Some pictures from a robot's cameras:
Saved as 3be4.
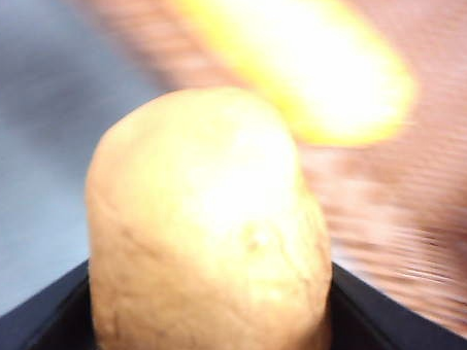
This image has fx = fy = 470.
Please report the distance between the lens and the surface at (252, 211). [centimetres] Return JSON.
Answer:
{"estimate_cm": 8.7}
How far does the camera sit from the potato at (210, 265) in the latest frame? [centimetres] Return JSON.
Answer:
{"estimate_cm": 8.4}
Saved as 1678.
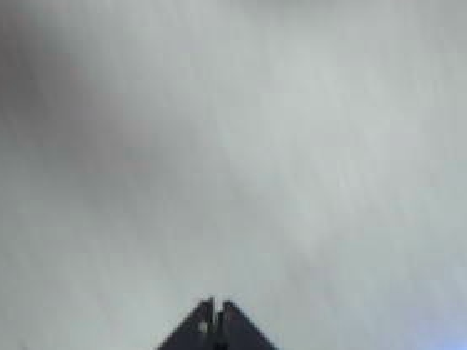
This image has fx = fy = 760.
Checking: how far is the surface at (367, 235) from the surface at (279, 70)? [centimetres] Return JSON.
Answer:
{"estimate_cm": 10.5}
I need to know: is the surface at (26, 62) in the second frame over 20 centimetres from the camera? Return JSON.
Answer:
{"estimate": true}
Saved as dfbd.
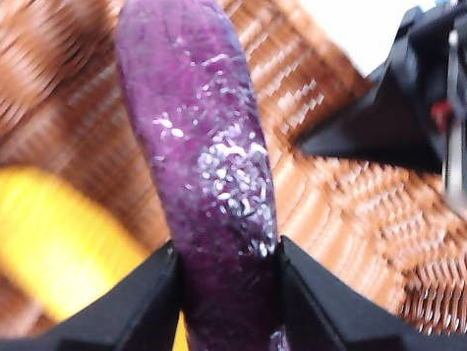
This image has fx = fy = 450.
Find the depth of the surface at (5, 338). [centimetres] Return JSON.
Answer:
{"estimate_cm": 22.4}
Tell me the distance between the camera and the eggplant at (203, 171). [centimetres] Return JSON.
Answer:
{"estimate_cm": 10.6}
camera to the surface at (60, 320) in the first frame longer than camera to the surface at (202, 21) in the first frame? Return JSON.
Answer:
{"estimate": false}
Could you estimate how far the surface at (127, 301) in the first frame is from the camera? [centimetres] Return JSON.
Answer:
{"estimate_cm": 8.8}
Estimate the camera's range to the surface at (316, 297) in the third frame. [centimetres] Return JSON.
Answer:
{"estimate_cm": 9.5}
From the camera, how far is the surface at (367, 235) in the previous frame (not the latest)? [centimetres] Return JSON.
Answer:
{"estimate_cm": 41.2}
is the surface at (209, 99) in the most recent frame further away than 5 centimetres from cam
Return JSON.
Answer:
{"estimate": true}
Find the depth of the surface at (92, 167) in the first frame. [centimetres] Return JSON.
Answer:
{"estimate_cm": 9.6}
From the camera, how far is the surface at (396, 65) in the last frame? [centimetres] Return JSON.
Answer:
{"estimate_cm": 19.9}
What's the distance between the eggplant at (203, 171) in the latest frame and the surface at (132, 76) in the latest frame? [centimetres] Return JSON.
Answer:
{"estimate_cm": 2.8}
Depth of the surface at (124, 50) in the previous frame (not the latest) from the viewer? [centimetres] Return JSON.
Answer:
{"estimate_cm": 42.1}
